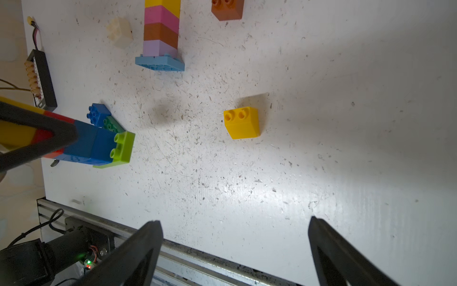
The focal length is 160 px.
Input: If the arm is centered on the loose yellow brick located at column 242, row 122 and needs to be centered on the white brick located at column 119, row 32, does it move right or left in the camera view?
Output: Left
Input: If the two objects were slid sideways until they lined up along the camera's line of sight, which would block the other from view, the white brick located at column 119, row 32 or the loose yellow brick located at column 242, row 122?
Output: The loose yellow brick
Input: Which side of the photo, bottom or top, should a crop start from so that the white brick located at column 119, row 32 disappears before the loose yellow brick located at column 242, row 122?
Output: Top
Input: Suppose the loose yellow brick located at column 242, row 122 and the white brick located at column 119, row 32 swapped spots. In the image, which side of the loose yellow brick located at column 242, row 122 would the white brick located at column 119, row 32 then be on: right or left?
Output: Right
